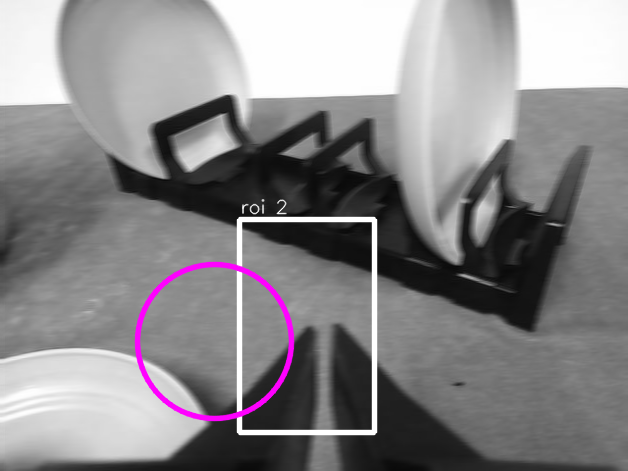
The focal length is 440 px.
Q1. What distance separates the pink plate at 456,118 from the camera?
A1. 13.3 inches

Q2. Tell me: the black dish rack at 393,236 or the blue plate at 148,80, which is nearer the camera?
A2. The black dish rack

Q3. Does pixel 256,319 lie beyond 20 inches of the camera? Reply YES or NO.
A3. NO

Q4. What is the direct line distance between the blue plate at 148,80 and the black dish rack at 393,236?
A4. 11.1 inches

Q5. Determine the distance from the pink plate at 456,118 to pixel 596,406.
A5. 8.3 inches

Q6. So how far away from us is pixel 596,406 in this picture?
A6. 9.1 inches

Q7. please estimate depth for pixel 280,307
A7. 11.9 inches

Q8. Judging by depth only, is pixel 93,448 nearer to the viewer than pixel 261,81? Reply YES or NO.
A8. YES

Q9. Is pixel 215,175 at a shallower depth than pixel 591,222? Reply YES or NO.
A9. NO

